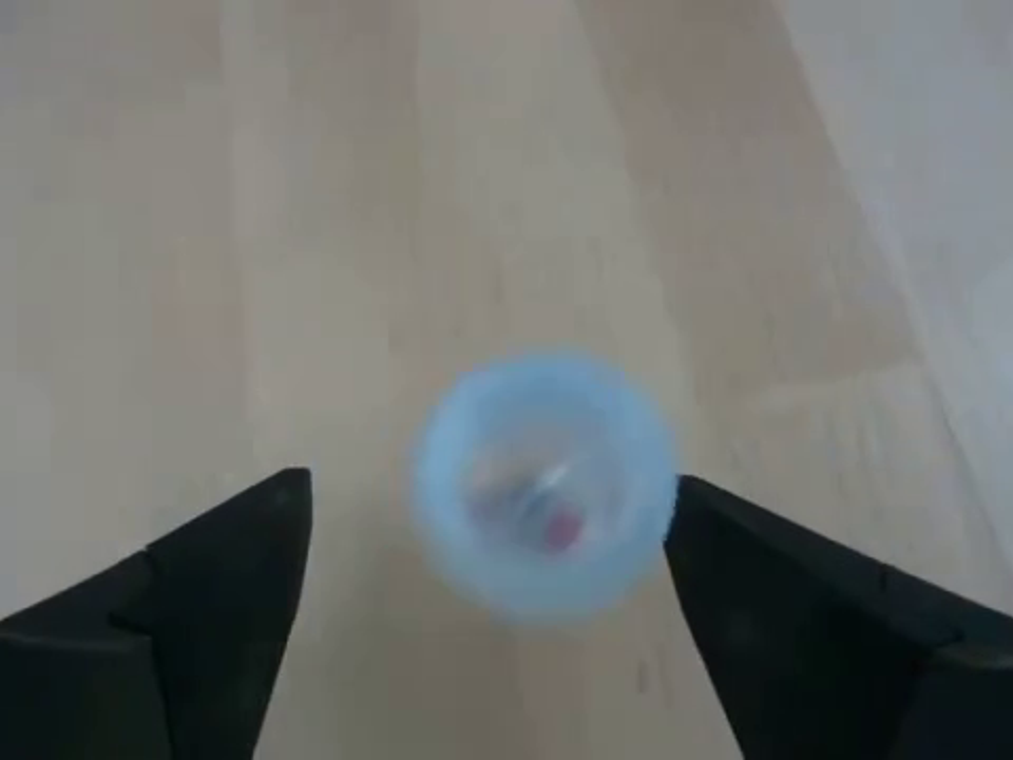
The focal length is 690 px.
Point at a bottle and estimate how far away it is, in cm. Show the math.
Pixel: (545, 450)
Opposite edges: (544, 353), (544, 619)
Apparent size = 619 - 353 = 266 px
True size: about 5.4 cm
Depth = focal length * true size / apparent size = 690 * 5.4 / 266 = 14.0 cm
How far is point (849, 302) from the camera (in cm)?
14.4
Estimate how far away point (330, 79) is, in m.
0.18
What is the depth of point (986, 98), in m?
0.16
